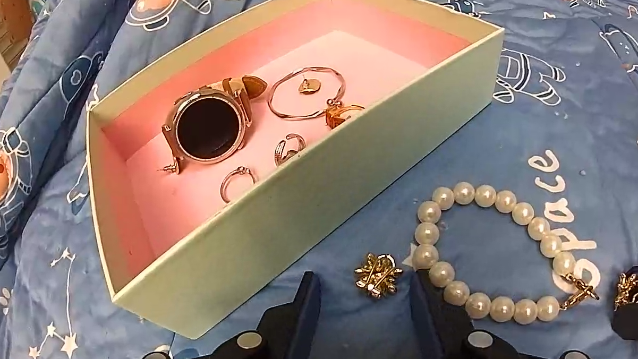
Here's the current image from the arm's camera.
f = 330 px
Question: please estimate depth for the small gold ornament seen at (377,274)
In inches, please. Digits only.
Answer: 4.7

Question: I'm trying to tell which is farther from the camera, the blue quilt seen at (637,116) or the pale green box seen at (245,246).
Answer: blue quilt

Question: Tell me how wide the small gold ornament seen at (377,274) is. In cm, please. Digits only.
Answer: 1.5

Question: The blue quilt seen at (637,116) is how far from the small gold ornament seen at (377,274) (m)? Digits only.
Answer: 0.206

